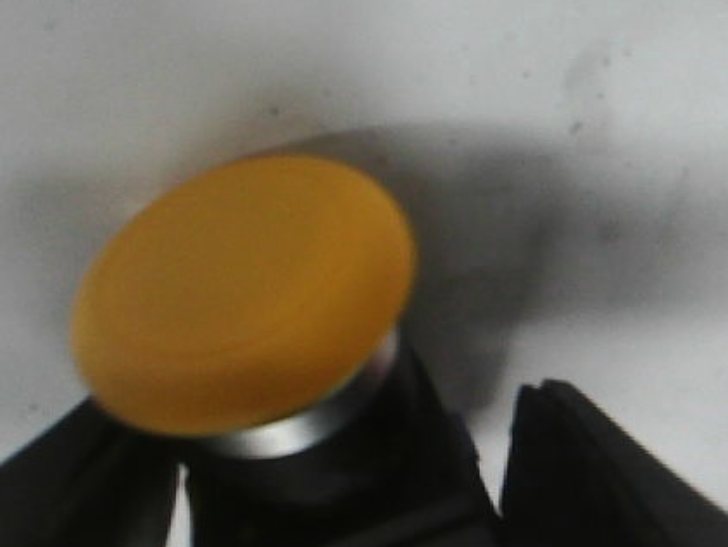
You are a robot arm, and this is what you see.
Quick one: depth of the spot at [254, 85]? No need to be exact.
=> 0.09 metres
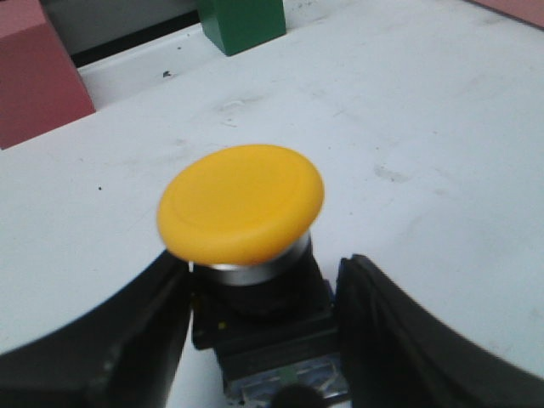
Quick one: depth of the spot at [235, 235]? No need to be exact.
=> 0.09 metres
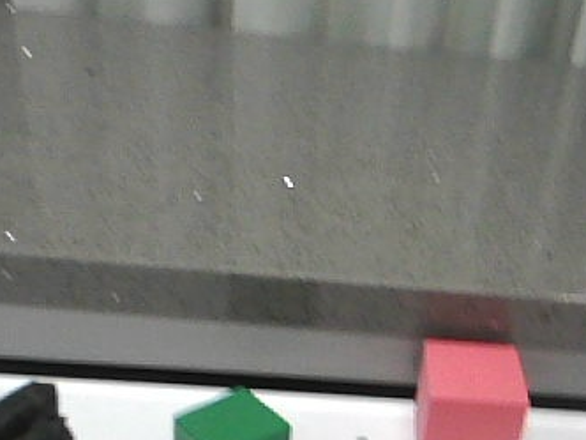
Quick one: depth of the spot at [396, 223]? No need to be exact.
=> 0.63 metres
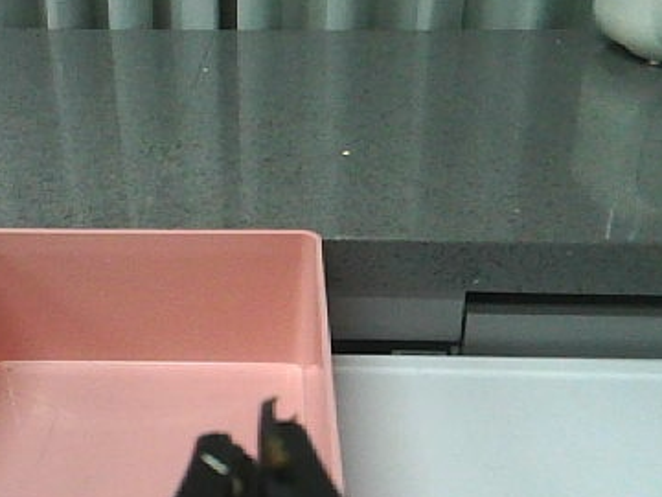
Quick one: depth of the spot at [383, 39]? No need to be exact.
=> 1.14 metres
